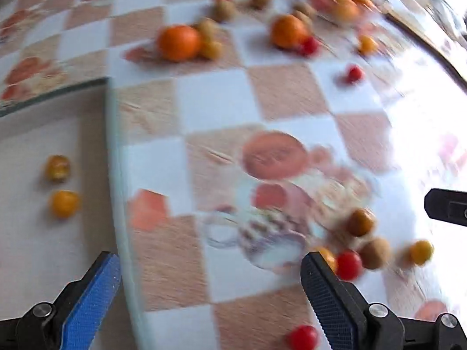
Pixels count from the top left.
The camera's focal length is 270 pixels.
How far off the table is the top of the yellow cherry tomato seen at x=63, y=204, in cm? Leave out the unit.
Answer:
2
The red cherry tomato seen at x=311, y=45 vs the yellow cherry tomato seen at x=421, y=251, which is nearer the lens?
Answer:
yellow cherry tomato
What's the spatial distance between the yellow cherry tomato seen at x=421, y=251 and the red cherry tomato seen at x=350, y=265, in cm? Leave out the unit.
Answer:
7
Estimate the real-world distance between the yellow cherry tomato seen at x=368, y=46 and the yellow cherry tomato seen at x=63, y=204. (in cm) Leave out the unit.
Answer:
33
